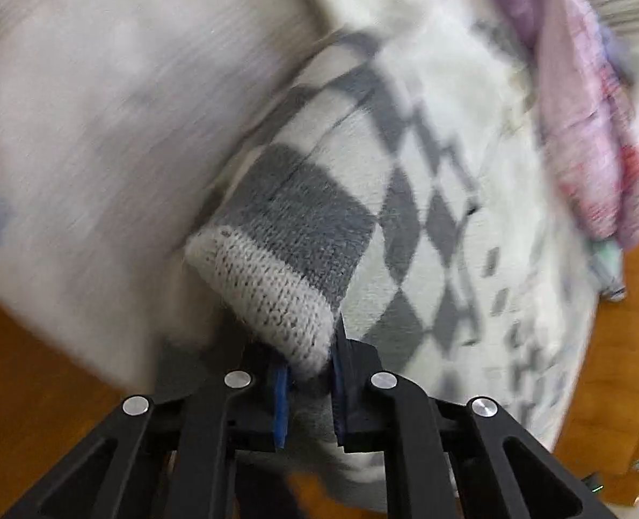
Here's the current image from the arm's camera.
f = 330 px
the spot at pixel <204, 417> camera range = 65 millimetres
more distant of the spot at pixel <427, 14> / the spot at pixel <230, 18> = the spot at pixel <427, 14>
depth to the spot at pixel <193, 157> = 196 millimetres
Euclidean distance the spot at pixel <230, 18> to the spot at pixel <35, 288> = 240 millimetres
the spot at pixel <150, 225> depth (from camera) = 186 millimetres
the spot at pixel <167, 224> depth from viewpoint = 192 millimetres
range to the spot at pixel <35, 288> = 149 millimetres
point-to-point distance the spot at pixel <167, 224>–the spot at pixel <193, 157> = 47 millimetres
